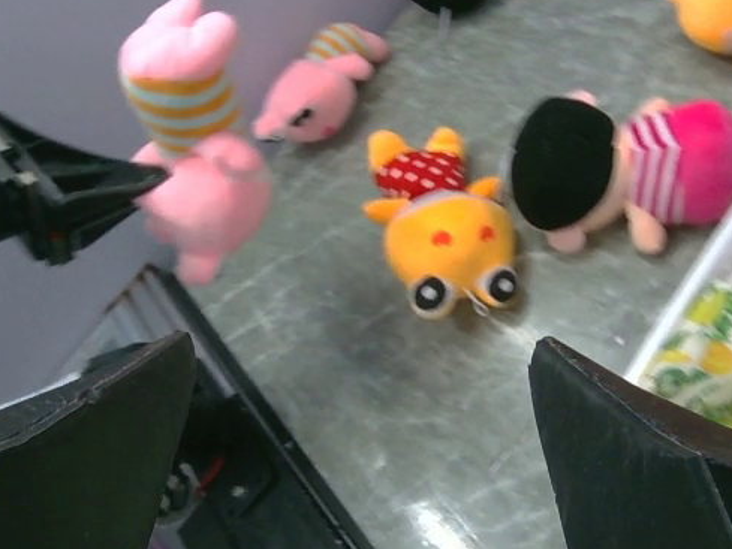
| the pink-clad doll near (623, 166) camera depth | 445 mm |
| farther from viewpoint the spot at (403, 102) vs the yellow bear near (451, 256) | the spot at (403, 102) |
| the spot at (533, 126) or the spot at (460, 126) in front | the spot at (533, 126) |
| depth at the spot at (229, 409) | 612 mm |
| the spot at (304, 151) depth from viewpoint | 766 mm |
